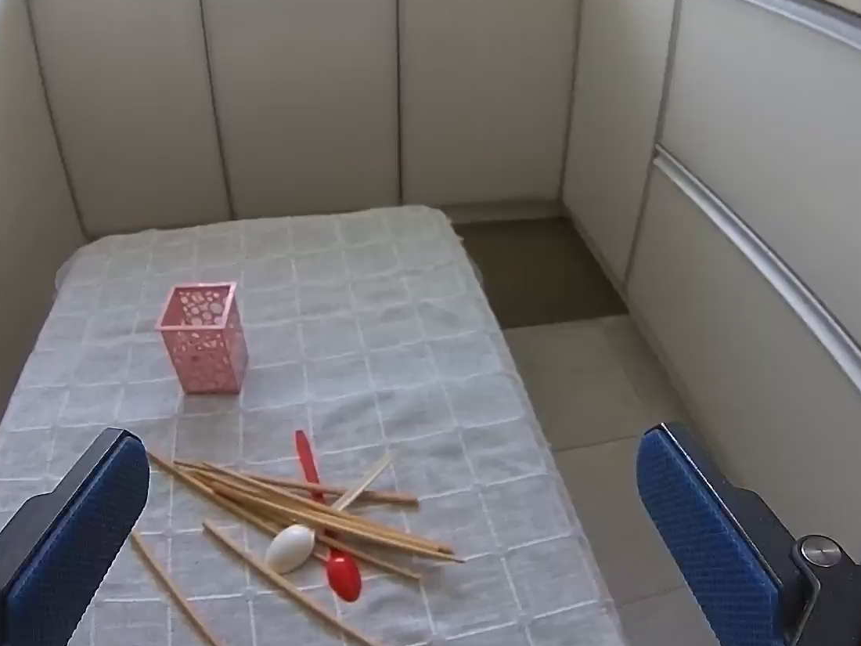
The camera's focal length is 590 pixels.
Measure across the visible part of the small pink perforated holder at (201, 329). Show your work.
Physical span ≈ 11.9 cm
Opposite edges: (192, 284), (211, 393)
Apparent span = √((211 − 192)² + (393 − 284)²) = 111 px
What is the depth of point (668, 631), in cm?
61.1
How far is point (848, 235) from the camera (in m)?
0.502
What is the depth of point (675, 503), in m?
0.077
